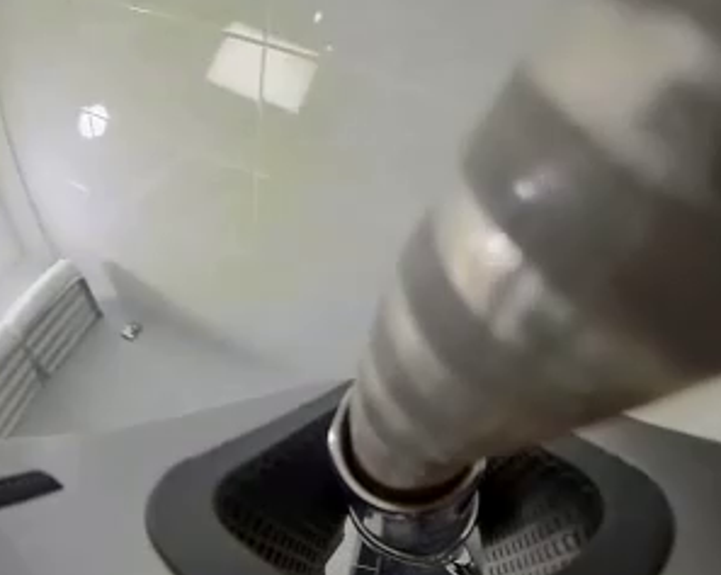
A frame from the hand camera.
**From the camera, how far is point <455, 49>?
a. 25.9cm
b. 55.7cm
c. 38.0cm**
c

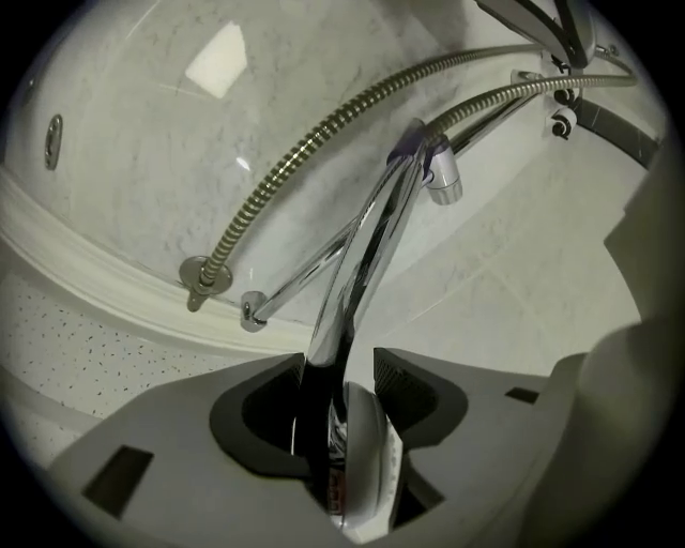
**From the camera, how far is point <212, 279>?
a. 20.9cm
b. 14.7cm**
b

